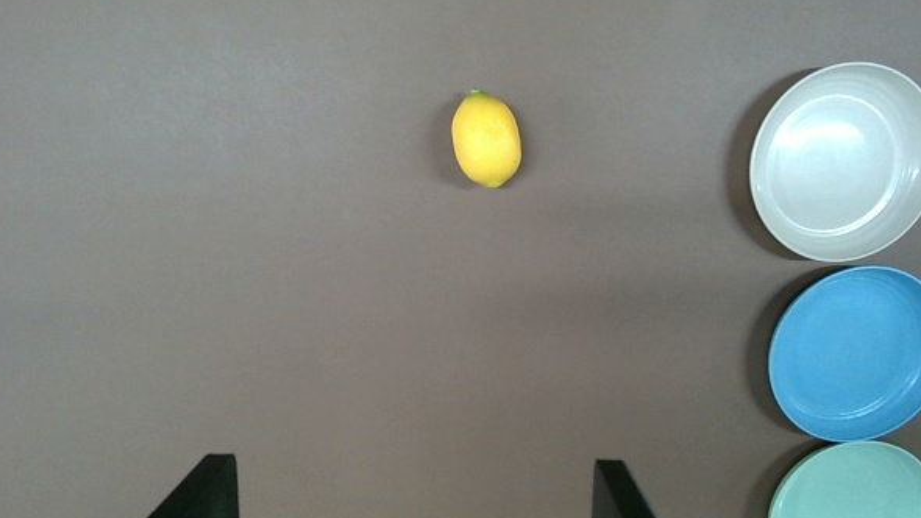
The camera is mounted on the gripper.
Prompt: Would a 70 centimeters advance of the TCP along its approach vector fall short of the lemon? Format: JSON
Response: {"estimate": false}

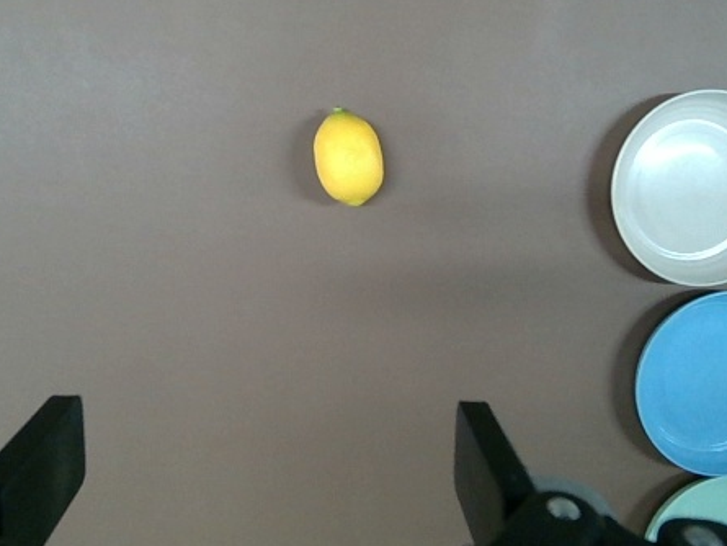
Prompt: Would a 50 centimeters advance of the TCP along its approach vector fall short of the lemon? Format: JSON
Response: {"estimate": false}

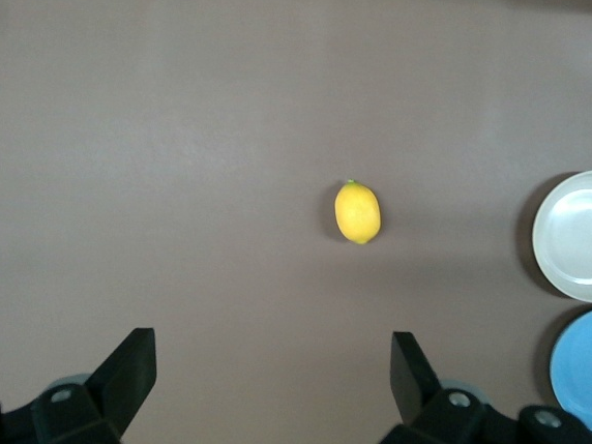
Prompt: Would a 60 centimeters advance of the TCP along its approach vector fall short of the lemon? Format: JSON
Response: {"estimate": false}

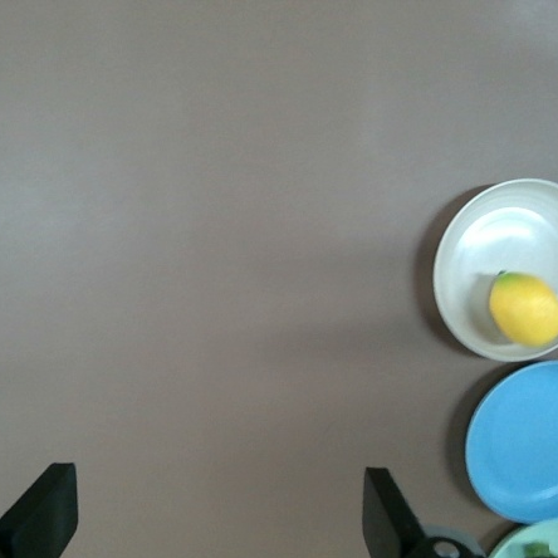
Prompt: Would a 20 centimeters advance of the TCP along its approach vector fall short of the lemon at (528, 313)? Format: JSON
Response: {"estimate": true}

